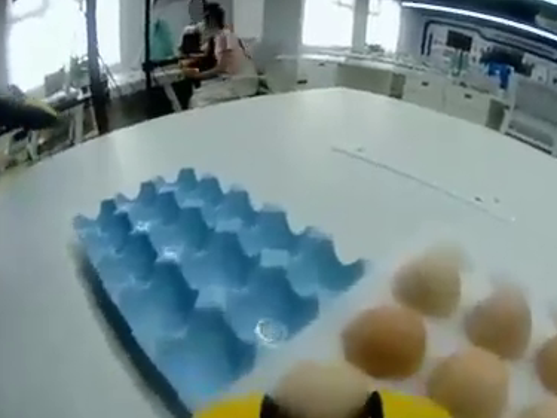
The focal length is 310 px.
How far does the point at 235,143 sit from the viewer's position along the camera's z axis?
505mm

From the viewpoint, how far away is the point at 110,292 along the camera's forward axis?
16.6 centimetres

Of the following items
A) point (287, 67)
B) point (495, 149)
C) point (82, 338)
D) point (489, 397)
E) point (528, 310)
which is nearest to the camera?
point (489, 397)

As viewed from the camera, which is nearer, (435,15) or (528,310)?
(528,310)

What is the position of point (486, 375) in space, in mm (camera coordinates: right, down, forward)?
(90, 72, 100)

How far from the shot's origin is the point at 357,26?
5.181 metres

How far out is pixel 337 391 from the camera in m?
0.099

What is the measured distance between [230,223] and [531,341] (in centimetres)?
21.2

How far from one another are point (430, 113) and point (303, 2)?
161.84 inches

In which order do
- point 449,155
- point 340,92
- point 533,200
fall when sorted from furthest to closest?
point 340,92, point 449,155, point 533,200

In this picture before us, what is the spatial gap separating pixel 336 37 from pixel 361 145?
562.6 centimetres

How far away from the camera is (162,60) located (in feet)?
5.323

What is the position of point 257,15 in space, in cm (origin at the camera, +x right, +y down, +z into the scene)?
(-35.8, -256.4, 356.4)

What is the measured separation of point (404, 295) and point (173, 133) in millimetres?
540

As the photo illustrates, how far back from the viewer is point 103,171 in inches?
17.08

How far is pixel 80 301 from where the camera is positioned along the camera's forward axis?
0.677 ft

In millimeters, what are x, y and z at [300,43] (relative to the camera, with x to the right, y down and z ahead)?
(253, -2495, 4230)

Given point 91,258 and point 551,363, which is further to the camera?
point 91,258

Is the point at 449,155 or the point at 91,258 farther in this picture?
the point at 449,155

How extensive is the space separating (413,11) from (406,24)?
0.423m

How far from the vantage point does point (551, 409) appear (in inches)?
3.04

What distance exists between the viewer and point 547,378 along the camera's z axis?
3.89 inches

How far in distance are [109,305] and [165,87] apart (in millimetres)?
2096
